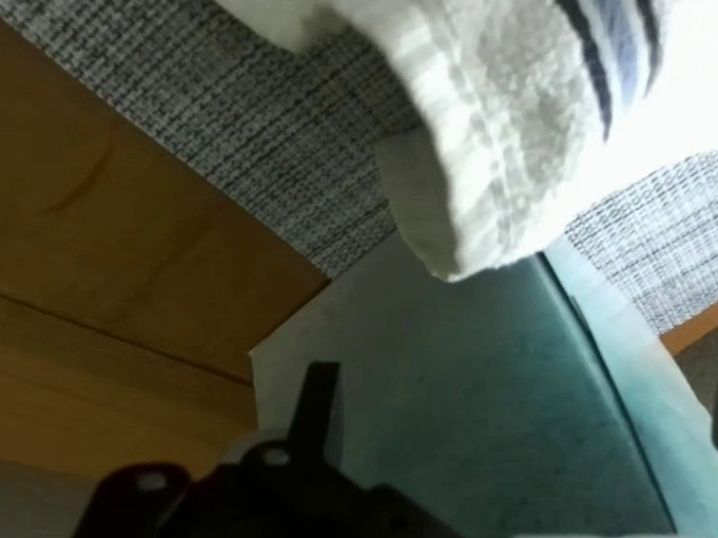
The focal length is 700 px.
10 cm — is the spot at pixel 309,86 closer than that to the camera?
No.
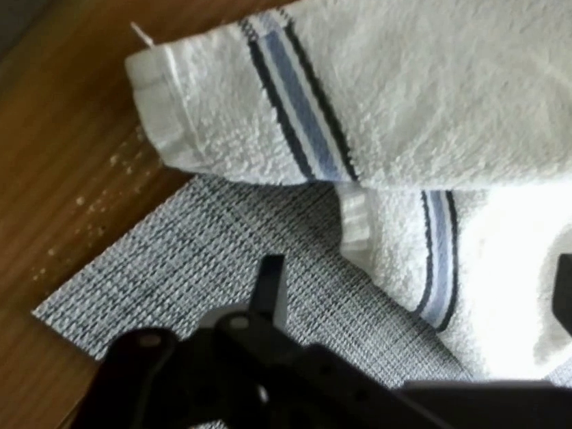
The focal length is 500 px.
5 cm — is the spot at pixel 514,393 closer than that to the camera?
No.
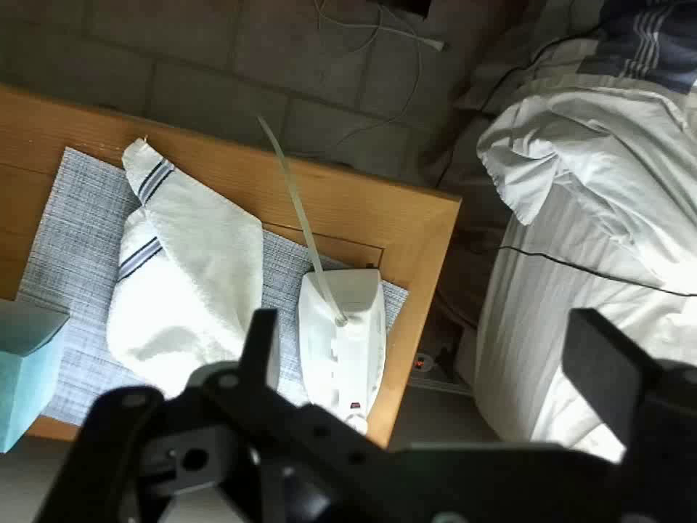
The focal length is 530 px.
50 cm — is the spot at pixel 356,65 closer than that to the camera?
No.
